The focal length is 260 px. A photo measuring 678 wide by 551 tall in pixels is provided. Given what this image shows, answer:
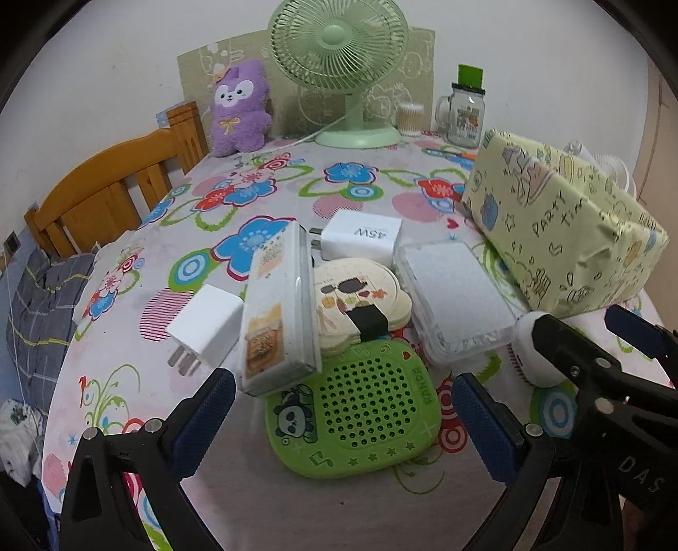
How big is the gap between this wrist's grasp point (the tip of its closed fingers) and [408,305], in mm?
56

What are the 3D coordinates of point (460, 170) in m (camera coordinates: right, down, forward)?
(0.184, -0.196, 0.341)

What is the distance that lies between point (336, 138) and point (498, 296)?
410 millimetres

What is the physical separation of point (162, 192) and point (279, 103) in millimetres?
385

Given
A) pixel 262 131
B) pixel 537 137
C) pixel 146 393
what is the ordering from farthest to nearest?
1. pixel 537 137
2. pixel 262 131
3. pixel 146 393

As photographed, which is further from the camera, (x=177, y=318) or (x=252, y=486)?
(x=177, y=318)

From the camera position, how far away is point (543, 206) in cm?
12.9

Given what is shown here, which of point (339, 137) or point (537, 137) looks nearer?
point (339, 137)

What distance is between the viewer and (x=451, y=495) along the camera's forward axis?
0.308 ft

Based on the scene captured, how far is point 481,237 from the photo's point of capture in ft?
0.738

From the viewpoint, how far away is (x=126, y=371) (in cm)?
14.3

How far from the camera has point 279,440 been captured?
0.372 feet

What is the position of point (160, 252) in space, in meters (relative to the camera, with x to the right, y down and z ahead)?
(-0.203, -0.049, 0.238)

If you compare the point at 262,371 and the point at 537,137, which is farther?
the point at 537,137

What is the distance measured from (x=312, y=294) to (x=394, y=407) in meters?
0.080

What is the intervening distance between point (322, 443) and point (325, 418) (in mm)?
14

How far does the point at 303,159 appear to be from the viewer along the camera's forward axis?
380 millimetres

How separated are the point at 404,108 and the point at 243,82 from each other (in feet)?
1.108

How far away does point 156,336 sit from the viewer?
0.165 meters

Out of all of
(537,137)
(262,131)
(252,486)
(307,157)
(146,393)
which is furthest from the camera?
(537,137)

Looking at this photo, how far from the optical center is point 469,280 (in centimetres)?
14.8

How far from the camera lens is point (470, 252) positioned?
0.165 metres

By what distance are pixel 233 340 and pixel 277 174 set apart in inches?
10.96

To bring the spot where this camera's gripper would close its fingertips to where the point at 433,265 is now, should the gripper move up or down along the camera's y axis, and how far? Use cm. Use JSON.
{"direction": "up", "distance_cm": 5.4}

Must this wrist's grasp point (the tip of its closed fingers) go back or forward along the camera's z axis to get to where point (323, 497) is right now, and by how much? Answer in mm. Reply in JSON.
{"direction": "back", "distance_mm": 31}

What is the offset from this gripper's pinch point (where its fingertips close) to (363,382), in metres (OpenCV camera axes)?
(0.012, 0.011, 0.003)

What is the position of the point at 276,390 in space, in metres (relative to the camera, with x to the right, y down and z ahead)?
(-0.034, 0.049, 0.125)
